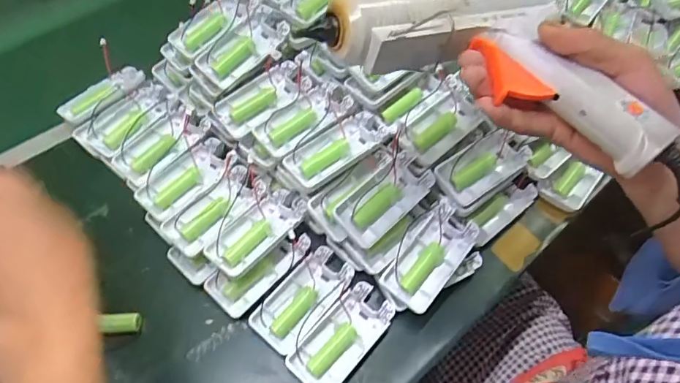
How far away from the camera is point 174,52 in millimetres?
471

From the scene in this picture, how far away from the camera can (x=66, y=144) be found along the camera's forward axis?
47.5 centimetres

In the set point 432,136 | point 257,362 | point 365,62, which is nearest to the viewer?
point 365,62

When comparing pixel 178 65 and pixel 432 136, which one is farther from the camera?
pixel 178 65

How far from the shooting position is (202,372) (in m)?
0.378

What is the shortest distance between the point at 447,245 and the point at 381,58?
211 millimetres

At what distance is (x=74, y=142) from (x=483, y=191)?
41.2cm

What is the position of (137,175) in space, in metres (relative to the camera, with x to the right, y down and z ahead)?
(-0.193, -0.015, 0.441)

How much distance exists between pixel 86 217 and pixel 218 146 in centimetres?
14.5

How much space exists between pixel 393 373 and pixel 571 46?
273mm

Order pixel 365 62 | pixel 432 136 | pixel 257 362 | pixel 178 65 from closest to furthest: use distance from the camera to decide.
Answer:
pixel 365 62 → pixel 257 362 → pixel 432 136 → pixel 178 65

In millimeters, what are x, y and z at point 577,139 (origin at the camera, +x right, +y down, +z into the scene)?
(148, -32, 286)

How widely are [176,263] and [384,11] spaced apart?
278 millimetres

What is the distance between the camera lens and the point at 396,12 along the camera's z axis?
10.40 inches

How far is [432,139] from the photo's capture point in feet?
1.420

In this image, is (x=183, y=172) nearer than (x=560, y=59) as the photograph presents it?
No

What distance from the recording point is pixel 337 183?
40.6 centimetres

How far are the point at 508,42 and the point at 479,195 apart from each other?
0.170m

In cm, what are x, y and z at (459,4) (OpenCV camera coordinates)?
(7.3, -11.4, 28.1)

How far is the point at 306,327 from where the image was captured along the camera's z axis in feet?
1.268

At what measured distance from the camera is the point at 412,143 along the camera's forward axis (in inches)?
16.82

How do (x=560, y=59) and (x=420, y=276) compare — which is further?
(x=420, y=276)

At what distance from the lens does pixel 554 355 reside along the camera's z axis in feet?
1.820
